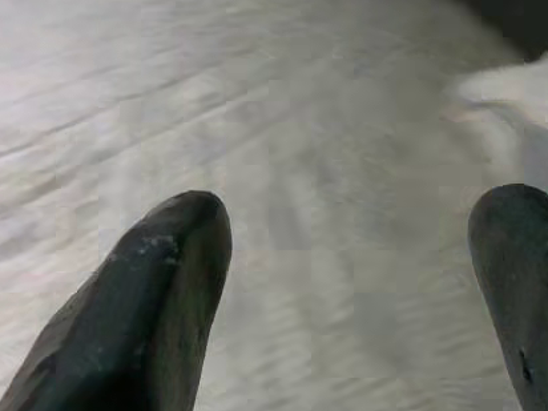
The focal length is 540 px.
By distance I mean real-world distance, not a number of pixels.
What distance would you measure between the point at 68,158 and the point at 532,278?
70.3 cm

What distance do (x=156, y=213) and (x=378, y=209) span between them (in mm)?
620

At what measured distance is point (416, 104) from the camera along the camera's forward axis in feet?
2.995

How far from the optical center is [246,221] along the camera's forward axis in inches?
25.37

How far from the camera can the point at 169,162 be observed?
28.33 inches

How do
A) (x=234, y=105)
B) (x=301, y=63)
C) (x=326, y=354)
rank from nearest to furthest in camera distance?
(x=326, y=354), (x=234, y=105), (x=301, y=63)

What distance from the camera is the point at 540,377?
0.074 metres

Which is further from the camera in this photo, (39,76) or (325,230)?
(39,76)

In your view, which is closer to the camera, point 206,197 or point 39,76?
point 206,197

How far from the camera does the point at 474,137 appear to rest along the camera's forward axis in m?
0.847

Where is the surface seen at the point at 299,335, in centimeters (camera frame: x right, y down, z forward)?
(2.6, 12.5, 52.6)

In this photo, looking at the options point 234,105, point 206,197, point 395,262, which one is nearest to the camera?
point 206,197

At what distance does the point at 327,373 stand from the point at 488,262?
16.84 inches

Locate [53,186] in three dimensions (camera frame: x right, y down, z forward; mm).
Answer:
(-260, -22, 665)

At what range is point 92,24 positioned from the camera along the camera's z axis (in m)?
1.017

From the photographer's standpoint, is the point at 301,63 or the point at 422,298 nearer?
the point at 422,298

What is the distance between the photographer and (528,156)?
69.8 centimetres

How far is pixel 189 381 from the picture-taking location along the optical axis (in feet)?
0.266

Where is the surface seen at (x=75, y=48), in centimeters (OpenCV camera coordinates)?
(-33.7, -26.7, 94.1)

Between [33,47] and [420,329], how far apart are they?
77.8 cm

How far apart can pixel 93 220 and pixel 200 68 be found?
399mm

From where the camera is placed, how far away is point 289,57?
997 mm

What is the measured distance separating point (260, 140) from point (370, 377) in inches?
15.58
